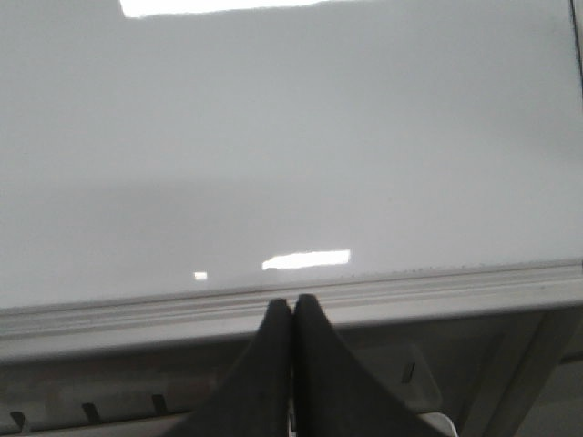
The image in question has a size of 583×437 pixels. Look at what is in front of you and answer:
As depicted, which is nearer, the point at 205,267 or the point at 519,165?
the point at 205,267

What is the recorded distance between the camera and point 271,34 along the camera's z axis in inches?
7.98

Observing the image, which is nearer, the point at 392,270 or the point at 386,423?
the point at 386,423

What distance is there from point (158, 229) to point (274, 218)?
0.167ft

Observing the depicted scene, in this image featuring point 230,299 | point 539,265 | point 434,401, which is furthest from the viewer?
point 434,401

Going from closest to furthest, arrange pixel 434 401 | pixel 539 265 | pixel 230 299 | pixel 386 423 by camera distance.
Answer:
pixel 386 423 < pixel 230 299 < pixel 539 265 < pixel 434 401

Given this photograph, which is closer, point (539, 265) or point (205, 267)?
point (205, 267)

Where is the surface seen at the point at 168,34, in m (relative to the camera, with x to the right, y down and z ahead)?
(-0.055, -0.076, 0.196)

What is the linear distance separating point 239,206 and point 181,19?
85 millimetres

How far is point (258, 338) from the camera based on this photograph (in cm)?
9.1

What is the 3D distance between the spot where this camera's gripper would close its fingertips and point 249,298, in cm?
8.1

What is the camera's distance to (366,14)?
211 mm

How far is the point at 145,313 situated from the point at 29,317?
0.045 m

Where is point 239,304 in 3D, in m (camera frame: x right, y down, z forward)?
(-0.024, 0.041, 0.194)

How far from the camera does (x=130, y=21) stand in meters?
0.194

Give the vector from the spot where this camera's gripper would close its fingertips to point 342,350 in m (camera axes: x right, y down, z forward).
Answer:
(0.008, -0.005, -0.031)

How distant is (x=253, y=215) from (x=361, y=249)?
52 mm

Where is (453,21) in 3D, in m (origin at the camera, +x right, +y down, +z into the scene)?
(0.076, -0.091, 0.217)

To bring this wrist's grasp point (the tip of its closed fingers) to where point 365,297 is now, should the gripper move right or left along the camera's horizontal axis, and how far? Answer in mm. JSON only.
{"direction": "right", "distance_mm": 31}

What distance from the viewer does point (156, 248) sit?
0.192 meters

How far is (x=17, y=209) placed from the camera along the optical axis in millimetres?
183

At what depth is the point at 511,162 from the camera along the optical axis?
0.218 meters

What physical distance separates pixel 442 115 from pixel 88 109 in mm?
159

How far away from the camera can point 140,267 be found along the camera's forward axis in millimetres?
190

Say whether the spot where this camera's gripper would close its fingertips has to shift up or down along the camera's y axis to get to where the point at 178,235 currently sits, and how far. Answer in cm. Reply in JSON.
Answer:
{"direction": "up", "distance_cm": 2.0}

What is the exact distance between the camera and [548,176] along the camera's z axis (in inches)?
8.70

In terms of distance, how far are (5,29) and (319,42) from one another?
0.437 feet
